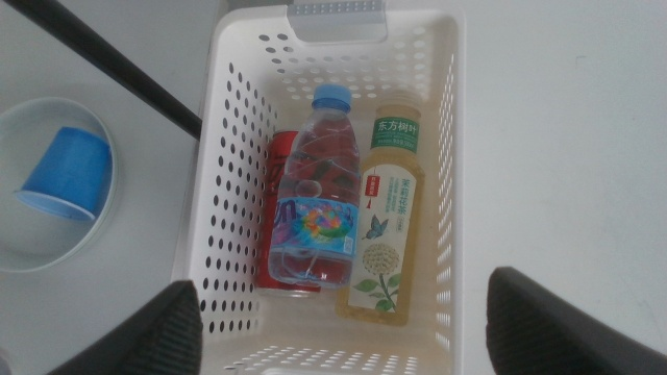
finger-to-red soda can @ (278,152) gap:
0.325 m
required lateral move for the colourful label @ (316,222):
left
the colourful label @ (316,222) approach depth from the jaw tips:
0.197 m
